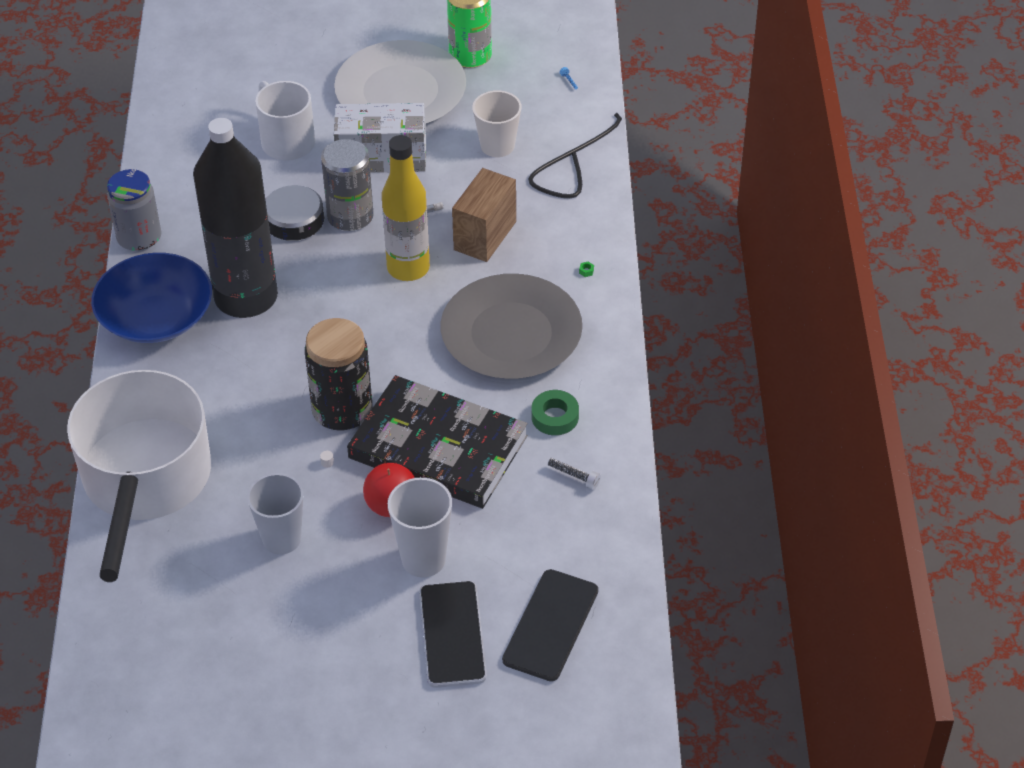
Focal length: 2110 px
How far does the camera sit from the plate located at <511, 325>? Answer in feet.
9.4 ft
What distance separates the plate located at <511, 325> from the block located at <484, 214>? Answer in feet.
0.5 ft
How far back from the lens is the block located at <484, 214>? Answer in feet.
9.4 ft
what's the real distance the can located at <294, 212> to the cup located at <421, 524>
Answer in feet.
1.9 ft
Does point <722, 281> or the cup located at <421, 524> sit farther from the camera?
Point <722, 281>
Estimate the real-world distance between point <262, 115> and point <441, 564>. Answer in feet.
2.6 ft
